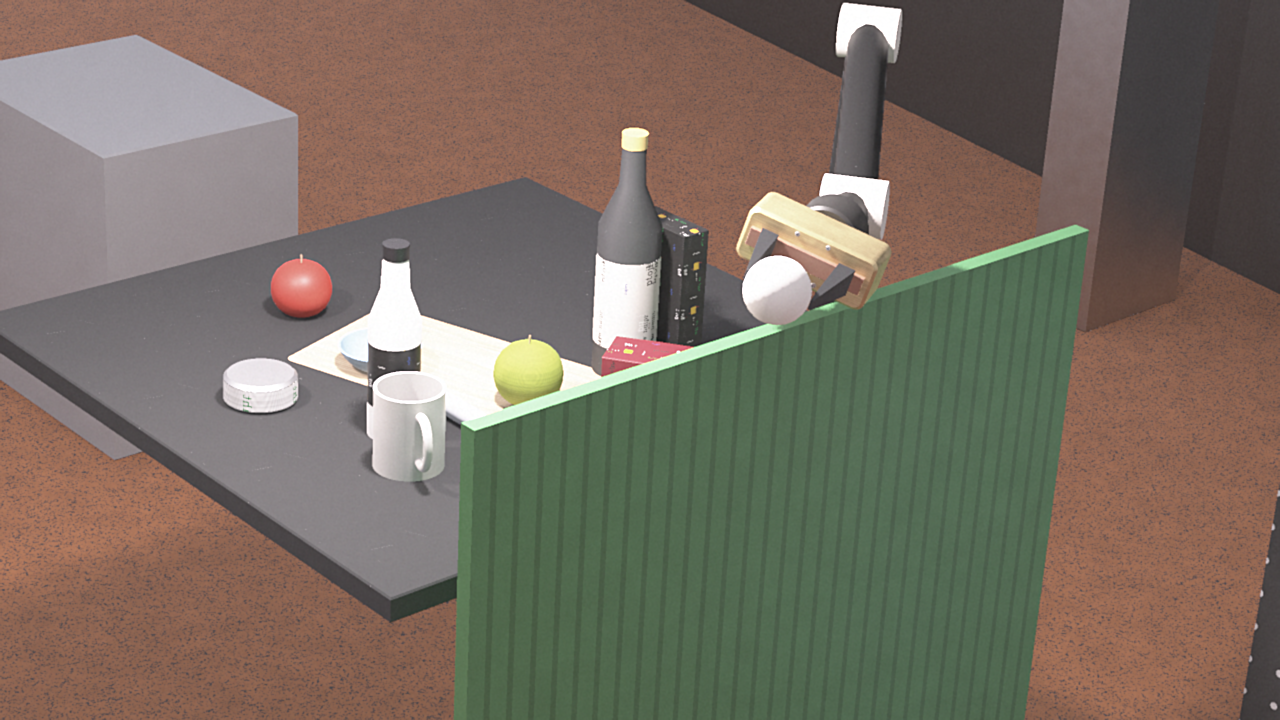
Prompt: Compare the ball at 777,290 with the can at 260,386: which one is closer to the camera?
Response: ball

Prompt: How far does the bottle at 627,255 lie from the point of view of this shot, in cm? Roughly is fine. Number only.
Response: 309

Prompt: Give me the depth of point 174,227. (in cm) Roughly is fine. Number only.
Response: 466

Prompt: Could you estimate how far point 1270,161 is from the camera, in cm? Roughly is fine. Number only.
Response: 570

Prompt: Camera-to-point 396,438 range, in cm? Roughly is fine. Number only.
Response: 287

Prompt: How much greater is the camera distance to point 149,462 than to point 687,270, in cm? Roughly is fine. Number only.
Response: 162

Prompt: Please report the distance between the lens and point 893,209. (in cm) Roughly is fine. Number only.
Response: 609

Prompt: I want to know how far point 1261,357 is from the camera. (in cm) Roughly is fine. Number only.
Response: 544

